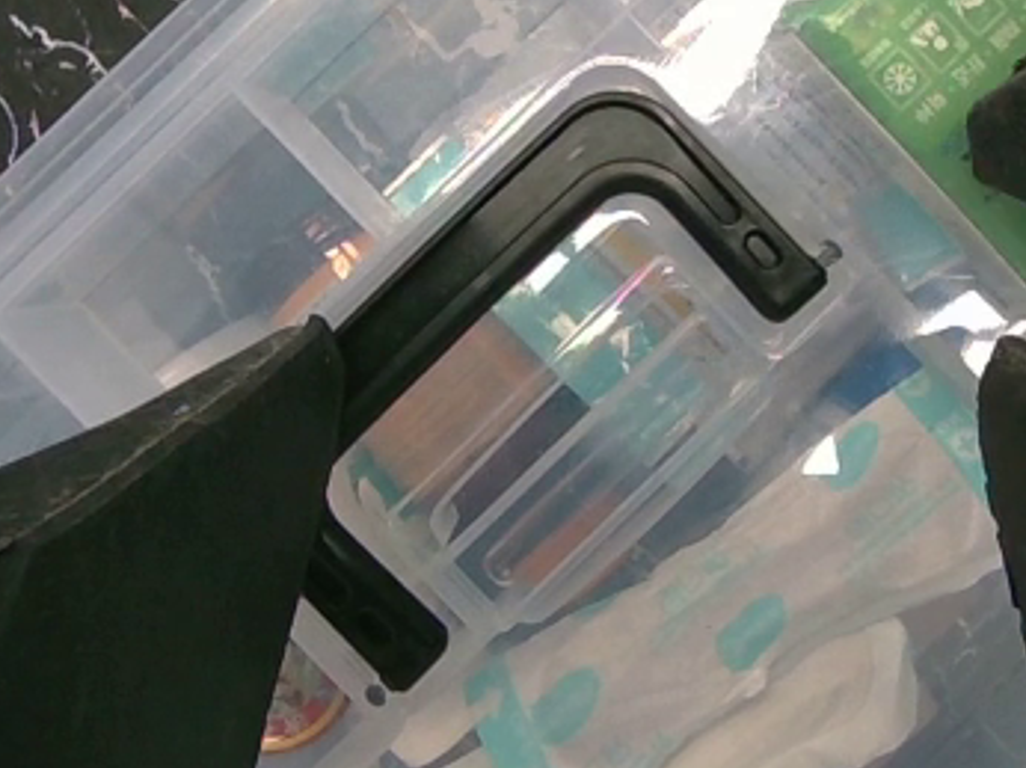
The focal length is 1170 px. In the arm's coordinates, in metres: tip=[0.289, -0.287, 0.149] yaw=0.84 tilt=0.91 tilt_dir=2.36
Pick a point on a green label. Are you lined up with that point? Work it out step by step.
Green label: at (935, 16)
Where the gripper would land if lowered vertically: (650, 360)
Offset right in the image: about 0.039 m
Offset up in the image: about 0.047 m
Image right, in the arm's axes = (cos(yaw), sin(yaw)) = (cos(0.84), sin(0.84)) = (0.667, 0.745)
Image up, in the arm's axes = (-sin(yaw), cos(yaw)) = (-0.745, 0.667)
Move = offset right * image right + offset up * image up = 0.039 * (0.667, 0.745) + 0.047 * (-0.745, 0.667) = (-0.009, 0.060) m
New position = tip + move = (0.289, -0.287) + (-0.009, 0.060) = (0.280, -0.227) m
Distance to move = sqrt((-0.009)^2 + 0.060^2) = 0.061 m
Lined up (within 0.02 m)? 0.061 >= 0.02, so no
